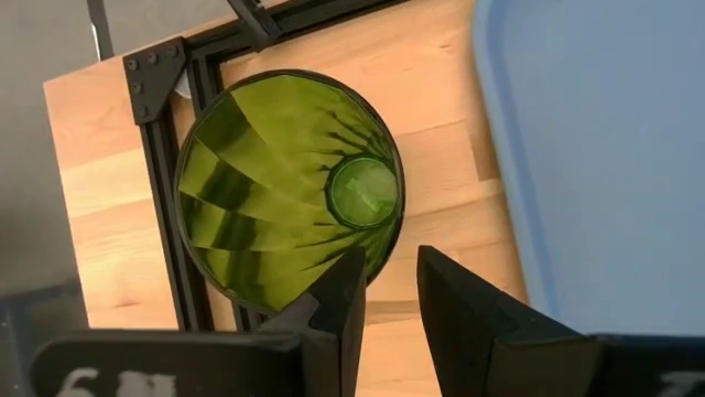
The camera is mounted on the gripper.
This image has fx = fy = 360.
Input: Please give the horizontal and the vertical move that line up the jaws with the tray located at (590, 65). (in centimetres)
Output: Right by 14.9 centimeters, up by 6.1 centimeters
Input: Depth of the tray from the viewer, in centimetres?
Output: Approximately 23.9 centimeters
